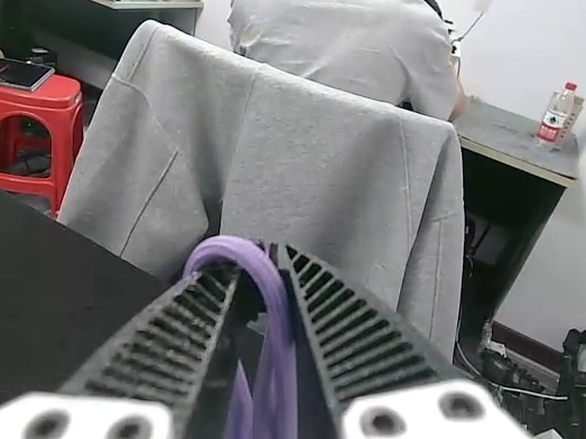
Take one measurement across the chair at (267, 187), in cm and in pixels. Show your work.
Actual size: about 53.5 cm
Edges: (90, 126), (461, 255)
Apparent size = sqrt((461 - 90)^2 + (255 - 126)^2) = 393 px
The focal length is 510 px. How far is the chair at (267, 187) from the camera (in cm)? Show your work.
Distance = focal length * actual size / apparent size = 510 * 53.5 / 393 = 69.4 cm
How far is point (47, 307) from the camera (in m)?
0.509
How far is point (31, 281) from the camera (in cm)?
53.3
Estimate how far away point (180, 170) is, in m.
0.697
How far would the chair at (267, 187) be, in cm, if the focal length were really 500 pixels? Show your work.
Distance = focal length * actual size / apparent size = 500 * 53.5 / 393 = 68.1 cm
